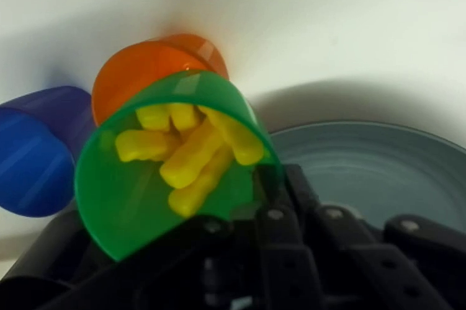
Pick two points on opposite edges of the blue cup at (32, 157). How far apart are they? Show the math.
Physical span ≈ 8.3 cm
Edge pixels: (22, 97), (42, 216)
Span in pixels = √((42 - 22)² + (216 - 97)²) = 121 px
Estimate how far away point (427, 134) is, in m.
0.279
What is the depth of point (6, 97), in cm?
36.4
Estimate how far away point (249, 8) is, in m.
0.296
